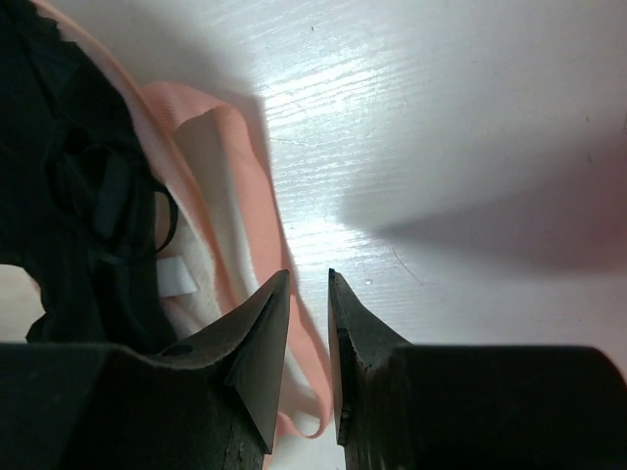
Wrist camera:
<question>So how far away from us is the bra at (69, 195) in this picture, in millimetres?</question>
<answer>180 millimetres, roughly.</answer>
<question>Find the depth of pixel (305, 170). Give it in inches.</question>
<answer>I'd estimate 6.6 inches.</answer>
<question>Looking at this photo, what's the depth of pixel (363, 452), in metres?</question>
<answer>It's about 0.069 metres away.</answer>
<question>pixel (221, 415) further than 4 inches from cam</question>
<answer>no</answer>
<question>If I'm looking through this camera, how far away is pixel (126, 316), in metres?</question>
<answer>The depth is 0.195 metres.</answer>
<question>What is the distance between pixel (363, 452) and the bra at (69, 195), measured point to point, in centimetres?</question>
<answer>~17.8 centimetres</answer>
